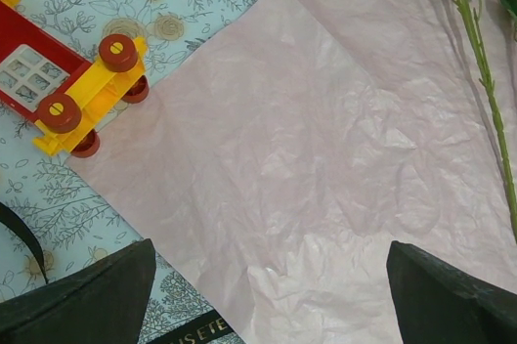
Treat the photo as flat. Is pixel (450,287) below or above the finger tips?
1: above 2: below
2
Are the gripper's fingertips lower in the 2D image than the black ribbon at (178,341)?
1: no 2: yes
1
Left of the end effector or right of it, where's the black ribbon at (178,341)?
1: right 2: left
2
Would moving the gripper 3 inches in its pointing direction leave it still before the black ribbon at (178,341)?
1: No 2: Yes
1
